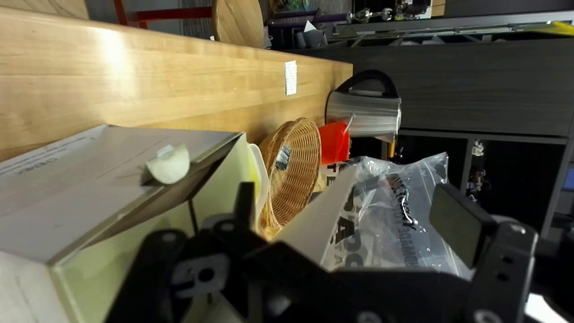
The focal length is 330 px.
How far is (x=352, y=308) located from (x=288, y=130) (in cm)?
51.5

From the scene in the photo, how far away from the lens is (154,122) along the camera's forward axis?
374mm

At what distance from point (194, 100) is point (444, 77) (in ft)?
4.502

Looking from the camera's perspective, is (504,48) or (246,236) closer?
(246,236)

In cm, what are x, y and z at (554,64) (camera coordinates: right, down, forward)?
(106.8, -38.9, 131.7)

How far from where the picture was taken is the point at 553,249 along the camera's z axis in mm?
113

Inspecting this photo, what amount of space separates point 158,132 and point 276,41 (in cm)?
195.9

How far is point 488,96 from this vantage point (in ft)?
4.750

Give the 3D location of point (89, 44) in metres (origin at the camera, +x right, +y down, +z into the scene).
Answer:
(-0.176, -0.104, 0.292)

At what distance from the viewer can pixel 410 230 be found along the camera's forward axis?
630 mm

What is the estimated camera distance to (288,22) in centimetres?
210.8

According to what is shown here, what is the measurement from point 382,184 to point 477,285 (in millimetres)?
651

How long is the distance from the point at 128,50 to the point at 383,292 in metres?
0.341

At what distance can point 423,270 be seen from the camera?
9.8 centimetres

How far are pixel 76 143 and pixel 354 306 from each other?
0.285m

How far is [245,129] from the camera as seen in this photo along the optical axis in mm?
576

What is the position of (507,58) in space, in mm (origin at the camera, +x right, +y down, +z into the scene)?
(915, -429, 1370)

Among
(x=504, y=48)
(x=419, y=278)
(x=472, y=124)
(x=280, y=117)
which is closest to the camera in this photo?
(x=419, y=278)

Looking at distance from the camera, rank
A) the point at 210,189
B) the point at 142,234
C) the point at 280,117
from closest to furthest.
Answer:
1. the point at 142,234
2. the point at 210,189
3. the point at 280,117

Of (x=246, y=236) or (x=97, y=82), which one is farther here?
(x=97, y=82)

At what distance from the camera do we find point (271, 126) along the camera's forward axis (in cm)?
68.2

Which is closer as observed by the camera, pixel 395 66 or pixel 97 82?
pixel 97 82

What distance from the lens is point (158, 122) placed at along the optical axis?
1.246 ft
